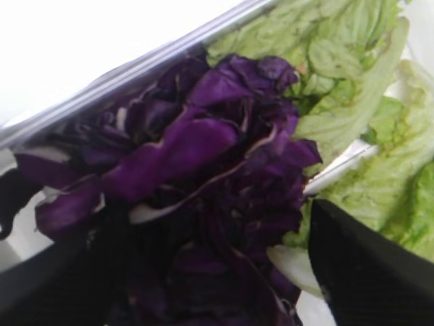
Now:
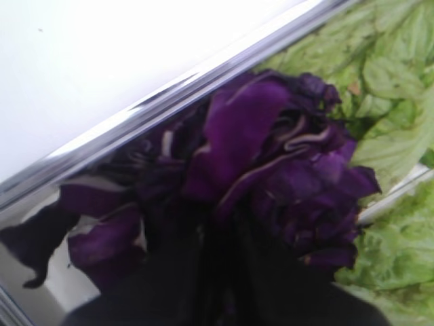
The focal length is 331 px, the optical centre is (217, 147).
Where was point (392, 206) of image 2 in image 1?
[336, 178]
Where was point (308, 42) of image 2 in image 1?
[259, 22]
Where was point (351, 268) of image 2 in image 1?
[297, 232]
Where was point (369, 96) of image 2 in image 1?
[314, 75]
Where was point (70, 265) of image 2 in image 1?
[36, 230]
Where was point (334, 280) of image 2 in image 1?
[282, 243]
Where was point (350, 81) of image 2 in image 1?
[298, 61]
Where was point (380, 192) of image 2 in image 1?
[321, 163]
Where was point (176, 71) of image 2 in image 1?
[140, 47]
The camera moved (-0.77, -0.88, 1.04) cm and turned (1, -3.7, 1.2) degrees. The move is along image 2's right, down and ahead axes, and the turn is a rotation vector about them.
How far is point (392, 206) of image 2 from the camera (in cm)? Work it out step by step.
In image 1: (336, 178)
Lens distortion: small
Corrected for the turn = (336, 178) rotated by (-1, 3.7, -1.2) degrees = (362, 182)
Disparity in x = 362 - 392 = -30 px
Pixels from centre = 362 - 217 = 145 px
Depth = (focal length * move right - pixels from centre * move ahead) / disparity = (331 * (-0.77) - 145 * 1.04) / (-30) = (-254.87 - 150.8) / (-30) = -405.67 / (-30) = 13.5 cm
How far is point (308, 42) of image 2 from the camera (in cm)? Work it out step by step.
In image 1: (259, 22)
Lens distortion: small
Corrected for the turn = (259, 22) rotated by (-1, 3.7, -1.2) degrees = (278, 26)
Disparity in x = 278 - 308 = -30 px
Pixels from centre = 278 - 217 = 61 px
Depth = (focal length * move right - pixels from centre * move ahead) / disparity = (331 * (-0.77) - 61 * 1.04) / (-30) = (-254.87 - 63.44) / (-30) = -318.31 / (-30) = 10.6 cm
